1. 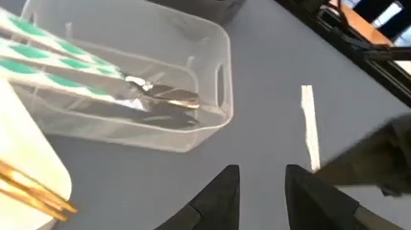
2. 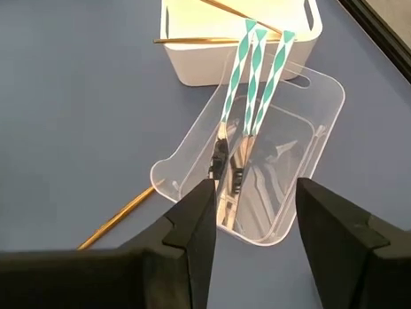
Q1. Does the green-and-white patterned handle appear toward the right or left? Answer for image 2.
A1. right

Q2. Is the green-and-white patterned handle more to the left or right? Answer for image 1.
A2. left

